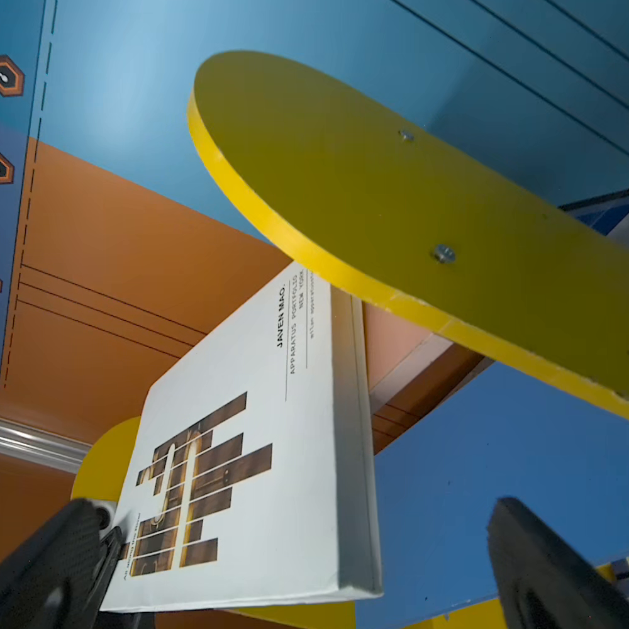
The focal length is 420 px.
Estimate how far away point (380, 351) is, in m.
0.211
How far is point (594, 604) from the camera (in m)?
0.063
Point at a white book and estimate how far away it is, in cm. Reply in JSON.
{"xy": [248, 497], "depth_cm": 21.9}
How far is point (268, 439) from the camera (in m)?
0.225
